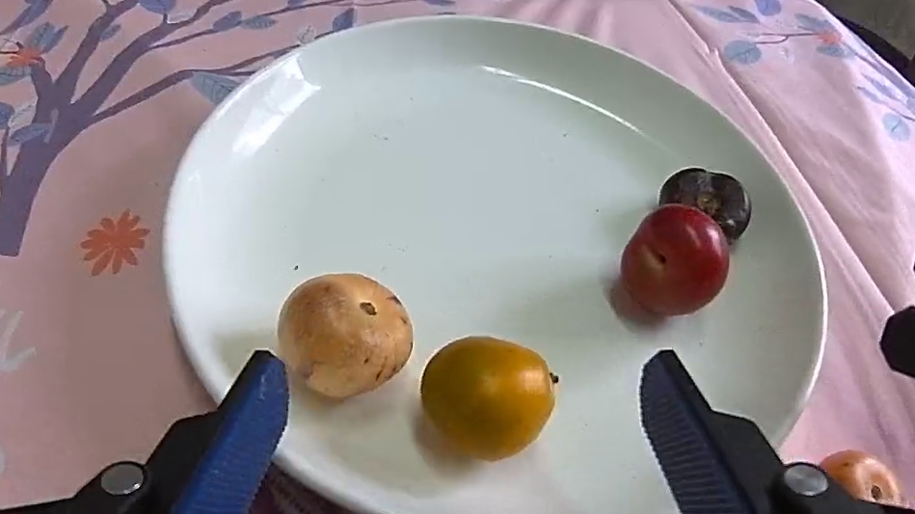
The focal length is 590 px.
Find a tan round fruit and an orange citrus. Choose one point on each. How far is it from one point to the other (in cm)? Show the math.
Tan round fruit: at (344, 336), depth: about 16.0 cm
Orange citrus: at (489, 396), depth: about 15.4 cm
Offset across the image: about 4.3 cm
Depth offset = 16.0 - 15.4 = 0.6 cm
Total distance = sqrt(offset across the image^2 + depth offset^2) = sqrt(4.3^2 + 0.6^2) = 4.3 cm
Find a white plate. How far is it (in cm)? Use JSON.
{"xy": [472, 117], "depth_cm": 29.0}
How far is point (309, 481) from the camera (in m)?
0.136
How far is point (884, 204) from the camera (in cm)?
28.6
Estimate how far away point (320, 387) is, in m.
0.160
